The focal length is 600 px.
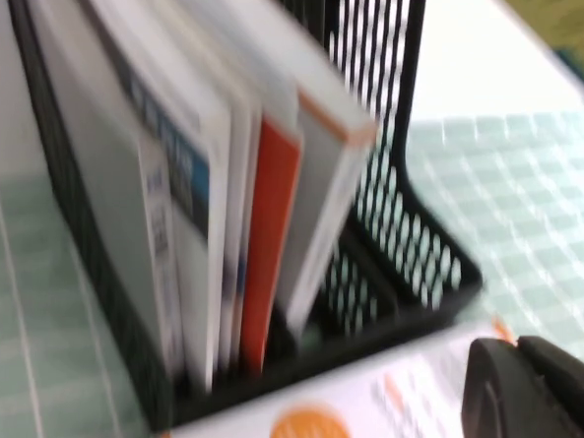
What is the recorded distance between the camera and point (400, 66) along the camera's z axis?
1.465ft

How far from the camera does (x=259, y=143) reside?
0.237 meters

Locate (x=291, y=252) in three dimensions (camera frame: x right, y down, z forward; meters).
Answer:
(-0.001, 0.018, 0.329)

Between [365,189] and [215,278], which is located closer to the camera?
[215,278]

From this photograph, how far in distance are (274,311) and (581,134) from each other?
0.622 m

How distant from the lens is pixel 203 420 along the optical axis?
1.156ft

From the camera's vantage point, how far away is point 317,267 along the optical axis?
34.2 centimetres

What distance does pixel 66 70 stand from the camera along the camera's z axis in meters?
0.269

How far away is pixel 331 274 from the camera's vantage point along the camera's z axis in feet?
1.683

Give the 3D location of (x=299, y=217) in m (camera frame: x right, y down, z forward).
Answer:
(0.004, -0.001, 0.302)

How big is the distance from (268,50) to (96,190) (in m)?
0.140

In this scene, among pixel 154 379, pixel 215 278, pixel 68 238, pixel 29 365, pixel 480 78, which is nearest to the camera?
pixel 215 278

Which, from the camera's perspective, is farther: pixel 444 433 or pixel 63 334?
pixel 63 334

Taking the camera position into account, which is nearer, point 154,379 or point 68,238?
point 154,379

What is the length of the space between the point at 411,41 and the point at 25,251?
1.156ft

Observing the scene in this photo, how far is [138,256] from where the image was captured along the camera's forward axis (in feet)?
0.985

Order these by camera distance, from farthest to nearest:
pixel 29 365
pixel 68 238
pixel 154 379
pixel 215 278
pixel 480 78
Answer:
1. pixel 480 78
2. pixel 68 238
3. pixel 29 365
4. pixel 154 379
5. pixel 215 278

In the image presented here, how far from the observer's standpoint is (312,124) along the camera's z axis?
259 millimetres

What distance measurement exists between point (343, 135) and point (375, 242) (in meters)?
0.316

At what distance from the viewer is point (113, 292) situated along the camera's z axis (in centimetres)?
40.8

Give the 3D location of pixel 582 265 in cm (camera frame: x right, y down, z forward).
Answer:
(31.3, 5.0, 65.3)

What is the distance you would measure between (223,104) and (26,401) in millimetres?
315

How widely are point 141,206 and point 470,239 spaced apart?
0.468 meters
